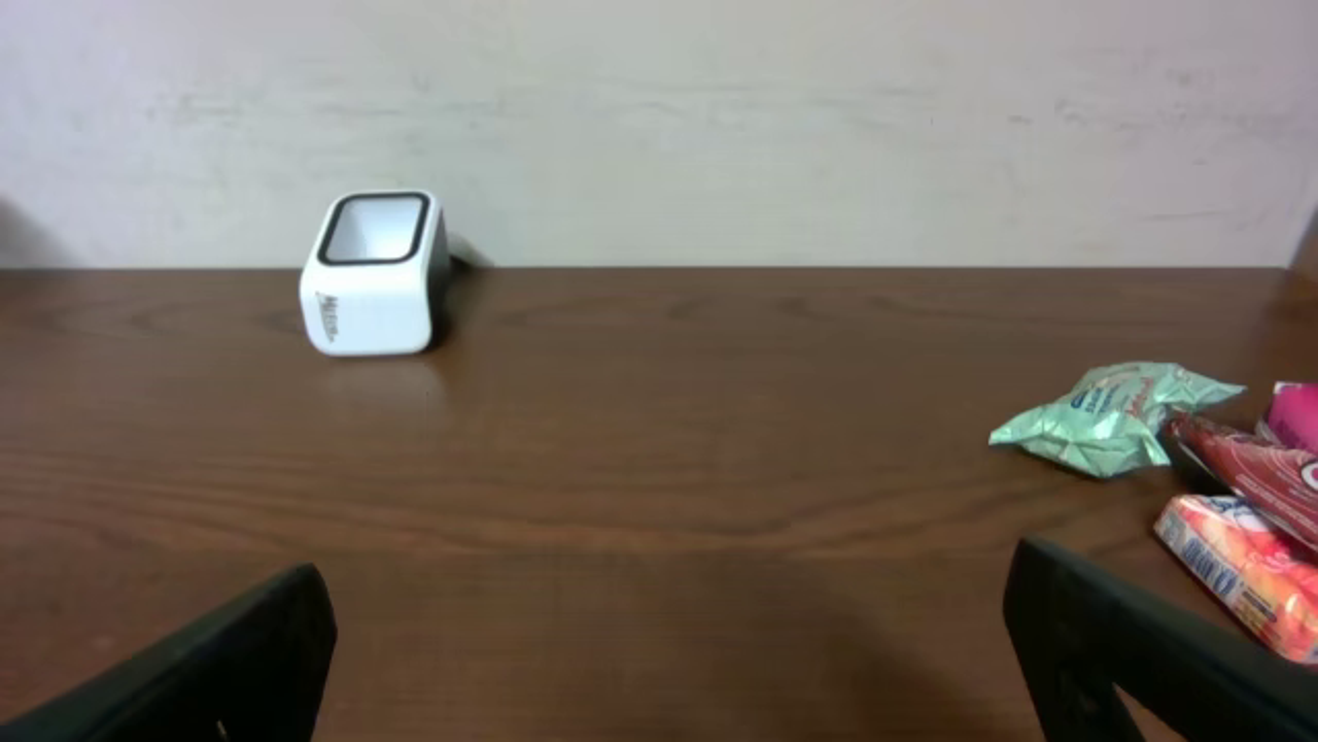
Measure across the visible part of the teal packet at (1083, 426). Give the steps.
Real size ≈ 13.0 cm
Edges: (1000, 444), (1236, 394)
Size in pixels = √((1236 − 1000)² + (444 − 394)²) = 241 px
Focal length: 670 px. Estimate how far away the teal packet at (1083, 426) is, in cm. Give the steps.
Depth = focal length × real size / size in pixels = 670 × 13.0 / 241 = 36.1 cm
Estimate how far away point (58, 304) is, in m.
0.565
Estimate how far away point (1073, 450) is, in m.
0.353
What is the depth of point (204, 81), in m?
0.523
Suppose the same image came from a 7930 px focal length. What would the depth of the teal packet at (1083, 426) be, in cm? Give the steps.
Depth = focal length × real size / size in pixels = 7930 × 13.0 / 241 = 427.8 cm
